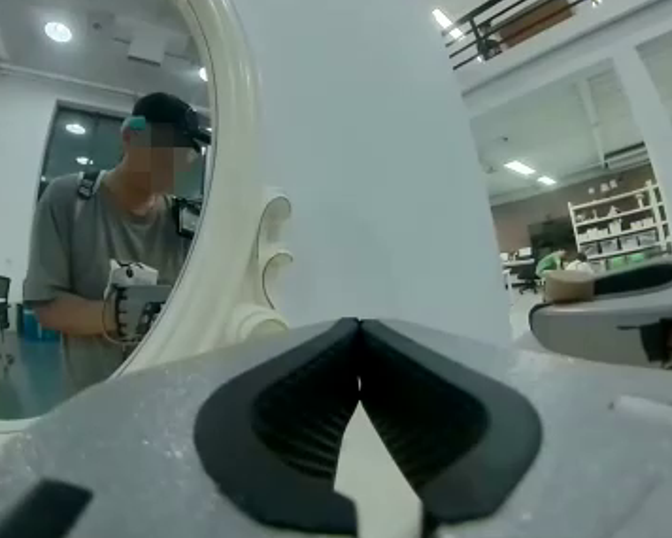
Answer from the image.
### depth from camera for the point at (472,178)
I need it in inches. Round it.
~30 inches

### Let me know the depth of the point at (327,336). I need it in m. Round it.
~0.10 meters

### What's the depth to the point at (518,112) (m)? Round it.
~2.64 meters

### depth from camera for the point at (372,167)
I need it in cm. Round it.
~48 centimeters

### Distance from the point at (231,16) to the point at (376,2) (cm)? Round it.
~55 centimeters

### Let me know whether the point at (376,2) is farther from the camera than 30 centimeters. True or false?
True

